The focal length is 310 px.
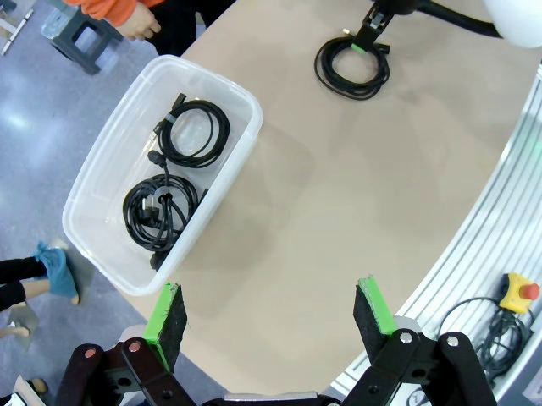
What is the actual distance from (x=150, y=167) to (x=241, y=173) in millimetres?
166

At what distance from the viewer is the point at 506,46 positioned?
17.87 inches

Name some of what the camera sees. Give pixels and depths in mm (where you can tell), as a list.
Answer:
- yellow emergency-stop box [518, 292]: 502 mm
- clear plastic bin [241, 156]
- table cable [351, 68]

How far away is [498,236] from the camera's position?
574mm

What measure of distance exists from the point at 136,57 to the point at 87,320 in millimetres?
1566

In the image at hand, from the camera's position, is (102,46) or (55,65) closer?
(102,46)

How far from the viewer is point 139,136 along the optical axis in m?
0.48

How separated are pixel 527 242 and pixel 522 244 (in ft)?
0.05

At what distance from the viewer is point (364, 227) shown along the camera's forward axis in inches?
18.73

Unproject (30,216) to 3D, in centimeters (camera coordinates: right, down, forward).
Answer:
(-158.5, 4.8, 159.9)

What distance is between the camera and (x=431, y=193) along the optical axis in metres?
0.46

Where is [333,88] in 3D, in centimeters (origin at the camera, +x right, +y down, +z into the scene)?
(10.8, -20.7, 49.4)

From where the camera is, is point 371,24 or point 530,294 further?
point 530,294

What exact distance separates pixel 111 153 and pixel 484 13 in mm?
820

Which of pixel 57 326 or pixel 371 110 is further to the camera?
pixel 57 326

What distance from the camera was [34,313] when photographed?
154.6cm

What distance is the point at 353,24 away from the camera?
49.9cm

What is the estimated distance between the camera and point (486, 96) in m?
0.46
